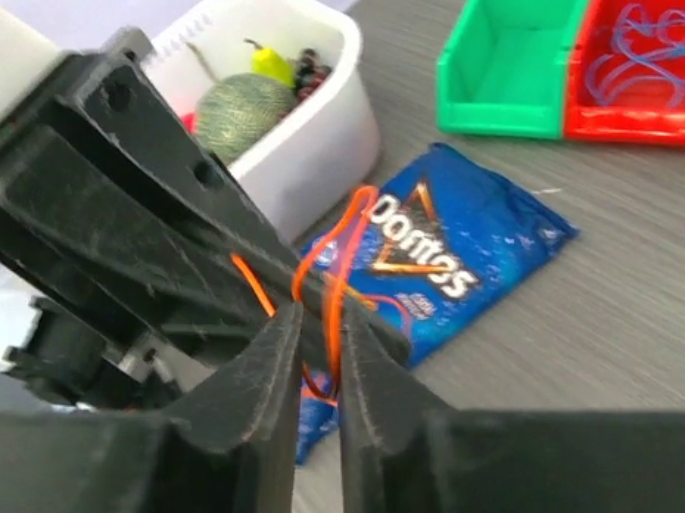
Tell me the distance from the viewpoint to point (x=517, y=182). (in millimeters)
542 mm.

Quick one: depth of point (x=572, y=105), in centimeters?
50.1 cm.

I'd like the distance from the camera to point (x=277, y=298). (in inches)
6.7 in.

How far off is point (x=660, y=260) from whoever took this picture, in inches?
17.8 in.

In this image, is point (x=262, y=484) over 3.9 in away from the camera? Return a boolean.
False

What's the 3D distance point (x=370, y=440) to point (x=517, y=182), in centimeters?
51.0 cm.

